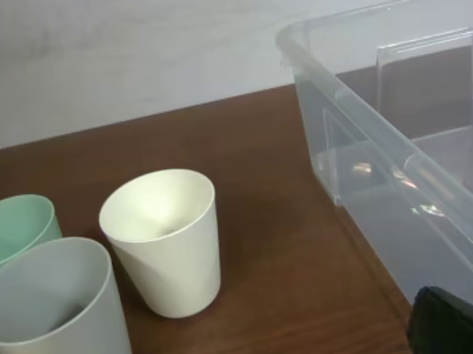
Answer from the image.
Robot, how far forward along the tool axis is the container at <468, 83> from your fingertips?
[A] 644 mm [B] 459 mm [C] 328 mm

C

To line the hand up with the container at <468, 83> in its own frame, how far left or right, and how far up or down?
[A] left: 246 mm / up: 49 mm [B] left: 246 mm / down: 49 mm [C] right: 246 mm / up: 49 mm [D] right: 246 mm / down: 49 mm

D

